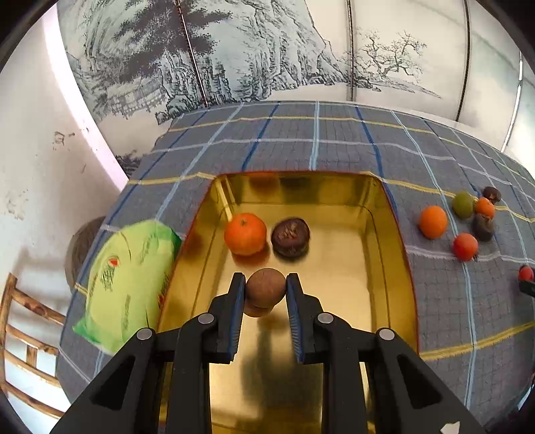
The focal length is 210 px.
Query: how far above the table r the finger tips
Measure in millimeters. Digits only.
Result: 52
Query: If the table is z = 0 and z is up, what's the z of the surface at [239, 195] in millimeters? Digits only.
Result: 21
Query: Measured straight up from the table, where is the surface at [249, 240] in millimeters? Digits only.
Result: 27
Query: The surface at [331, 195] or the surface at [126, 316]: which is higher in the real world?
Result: surface at [126, 316]
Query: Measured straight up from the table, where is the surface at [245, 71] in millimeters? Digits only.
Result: 86
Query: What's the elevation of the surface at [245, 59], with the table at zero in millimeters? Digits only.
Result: 130
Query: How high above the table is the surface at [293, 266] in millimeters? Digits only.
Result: 0
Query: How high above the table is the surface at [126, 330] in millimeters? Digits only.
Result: 51
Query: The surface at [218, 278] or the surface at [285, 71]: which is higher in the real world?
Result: surface at [285, 71]
